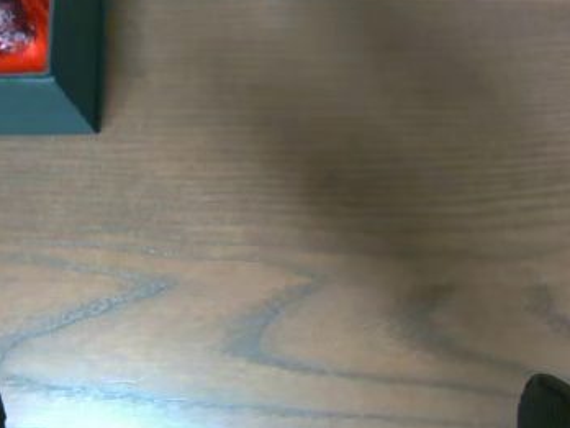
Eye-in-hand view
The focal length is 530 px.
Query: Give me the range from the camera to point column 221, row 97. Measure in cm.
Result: Roughly 31.7 cm.
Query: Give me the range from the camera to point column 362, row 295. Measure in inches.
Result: Maybe 11.9 in.
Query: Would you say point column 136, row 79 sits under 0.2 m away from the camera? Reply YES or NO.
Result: NO
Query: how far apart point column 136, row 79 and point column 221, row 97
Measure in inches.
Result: My estimate is 2.0 in.
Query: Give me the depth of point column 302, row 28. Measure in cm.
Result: 33.0 cm or so.
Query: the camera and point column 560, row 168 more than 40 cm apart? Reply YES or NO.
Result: NO
